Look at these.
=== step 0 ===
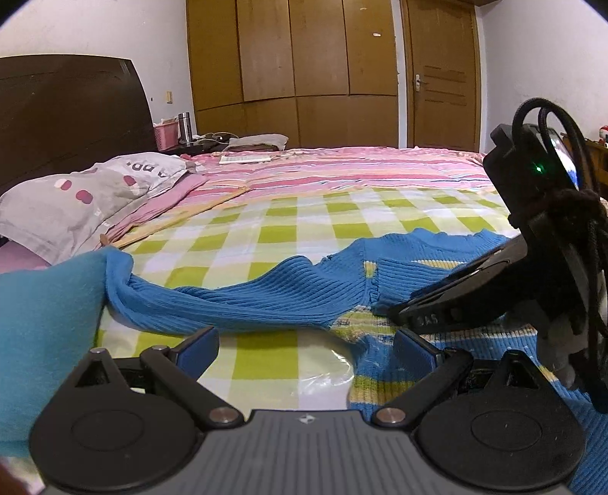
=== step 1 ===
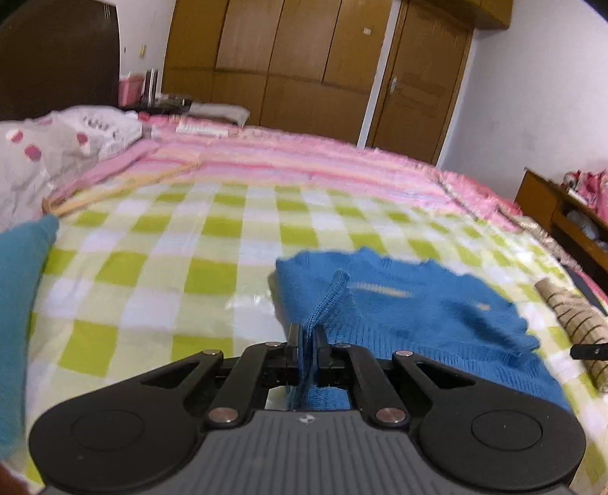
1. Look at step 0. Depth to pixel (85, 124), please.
29in.
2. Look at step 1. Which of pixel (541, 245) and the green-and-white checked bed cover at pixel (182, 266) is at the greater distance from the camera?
Pixel (541, 245).
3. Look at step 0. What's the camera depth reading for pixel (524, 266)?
4in.
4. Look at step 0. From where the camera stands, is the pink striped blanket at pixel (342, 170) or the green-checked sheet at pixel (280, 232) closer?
The green-checked sheet.
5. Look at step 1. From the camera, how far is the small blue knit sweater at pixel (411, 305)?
12in.
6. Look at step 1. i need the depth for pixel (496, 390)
2in.
